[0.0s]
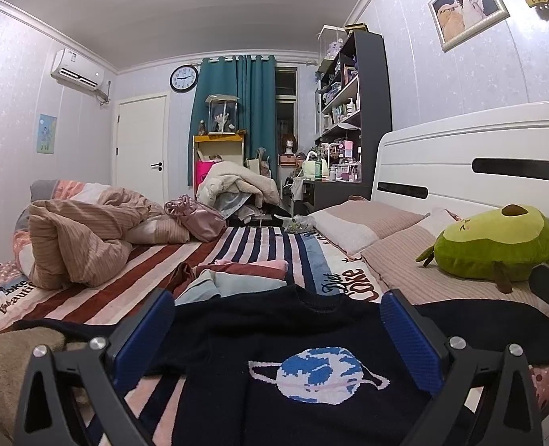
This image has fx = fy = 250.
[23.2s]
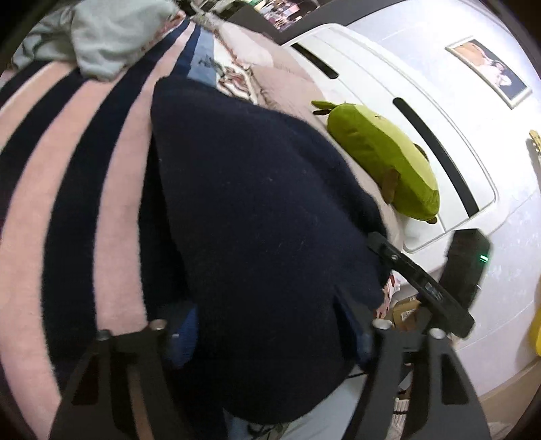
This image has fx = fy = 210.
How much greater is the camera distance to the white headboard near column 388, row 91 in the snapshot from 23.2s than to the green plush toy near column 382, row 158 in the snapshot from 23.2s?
23.7cm
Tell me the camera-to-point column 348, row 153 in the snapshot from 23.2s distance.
43.1cm
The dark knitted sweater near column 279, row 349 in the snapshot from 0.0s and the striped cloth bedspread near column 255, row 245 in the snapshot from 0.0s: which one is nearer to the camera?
The dark knitted sweater
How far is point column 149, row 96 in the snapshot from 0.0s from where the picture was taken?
282.4cm
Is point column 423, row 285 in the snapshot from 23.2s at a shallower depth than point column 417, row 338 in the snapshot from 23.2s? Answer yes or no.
No
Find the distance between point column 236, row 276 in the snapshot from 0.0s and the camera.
55.0cm
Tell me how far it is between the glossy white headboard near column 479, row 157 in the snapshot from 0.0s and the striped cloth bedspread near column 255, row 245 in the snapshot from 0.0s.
103.4cm
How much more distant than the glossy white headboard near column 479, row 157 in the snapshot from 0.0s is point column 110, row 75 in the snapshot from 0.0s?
185.3cm
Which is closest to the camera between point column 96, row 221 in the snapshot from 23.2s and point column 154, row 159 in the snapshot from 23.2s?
Point column 96, row 221 in the snapshot from 23.2s
